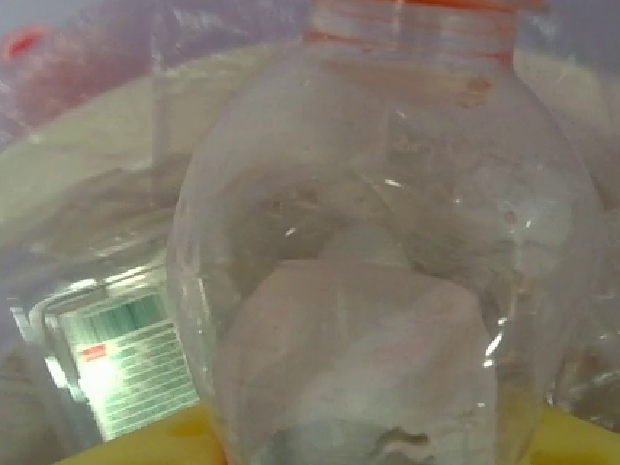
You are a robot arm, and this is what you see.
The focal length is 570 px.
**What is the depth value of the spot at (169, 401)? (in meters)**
0.136 m.

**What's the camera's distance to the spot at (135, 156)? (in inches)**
6.9 in.

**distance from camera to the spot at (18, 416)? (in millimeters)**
191 mm.

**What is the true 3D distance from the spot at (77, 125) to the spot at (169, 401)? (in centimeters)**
8.4 cm.

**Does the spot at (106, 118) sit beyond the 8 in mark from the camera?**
No.

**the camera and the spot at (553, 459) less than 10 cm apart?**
Yes.

